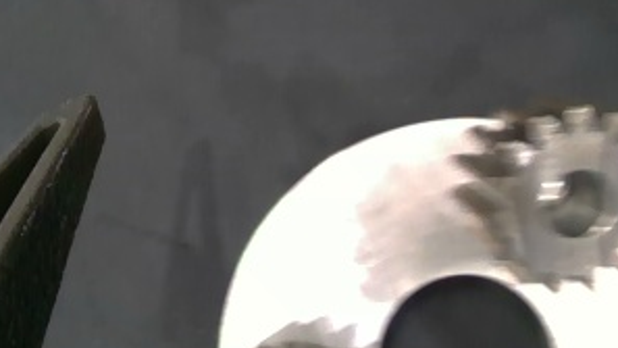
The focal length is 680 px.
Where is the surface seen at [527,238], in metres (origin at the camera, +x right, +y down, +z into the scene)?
(0.049, 0.014, 0.153)

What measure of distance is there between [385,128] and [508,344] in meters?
0.072

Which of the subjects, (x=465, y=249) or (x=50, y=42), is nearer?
(x=465, y=249)

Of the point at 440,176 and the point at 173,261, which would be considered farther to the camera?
the point at 173,261

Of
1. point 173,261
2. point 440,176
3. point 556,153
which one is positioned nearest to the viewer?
point 556,153

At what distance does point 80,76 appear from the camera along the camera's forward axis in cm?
20.6

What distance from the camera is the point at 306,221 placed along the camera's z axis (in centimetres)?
18.5

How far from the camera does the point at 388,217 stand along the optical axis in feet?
0.606

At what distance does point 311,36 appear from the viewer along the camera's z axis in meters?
0.201

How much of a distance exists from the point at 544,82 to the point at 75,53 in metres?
0.141

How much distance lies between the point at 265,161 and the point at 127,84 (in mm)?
48

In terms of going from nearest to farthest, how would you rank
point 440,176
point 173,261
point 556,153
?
point 556,153 → point 440,176 → point 173,261

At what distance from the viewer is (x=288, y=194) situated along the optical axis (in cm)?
20.2

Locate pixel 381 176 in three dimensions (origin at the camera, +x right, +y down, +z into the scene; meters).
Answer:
(0.020, 0.000, 0.184)

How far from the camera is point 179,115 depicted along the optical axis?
204mm

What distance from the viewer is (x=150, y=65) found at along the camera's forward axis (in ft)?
0.670

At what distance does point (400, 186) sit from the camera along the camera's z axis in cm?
18.4

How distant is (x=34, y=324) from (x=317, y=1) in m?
0.135

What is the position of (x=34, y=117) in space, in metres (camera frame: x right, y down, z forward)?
(-0.084, -0.017, 0.207)

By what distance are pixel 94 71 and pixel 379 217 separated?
0.097 m

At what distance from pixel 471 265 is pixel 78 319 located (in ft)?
0.387

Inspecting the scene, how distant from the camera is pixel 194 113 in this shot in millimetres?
204
